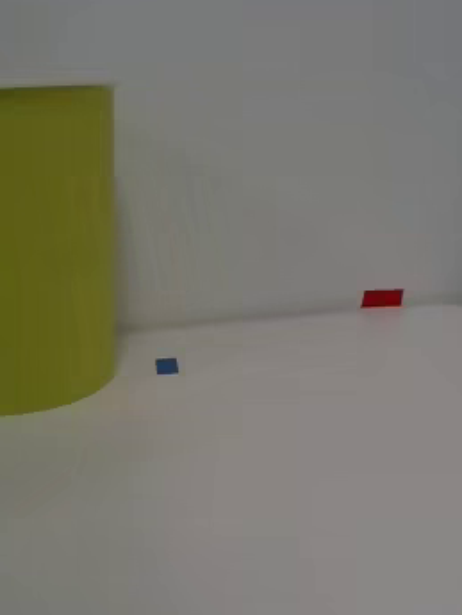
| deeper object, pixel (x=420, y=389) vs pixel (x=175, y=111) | pixel (x=175, y=111) |
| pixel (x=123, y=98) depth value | 0.631 m |
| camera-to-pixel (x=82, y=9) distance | 0.603 m |
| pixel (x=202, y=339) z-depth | 0.671 m |
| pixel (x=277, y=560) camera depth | 0.344 m |
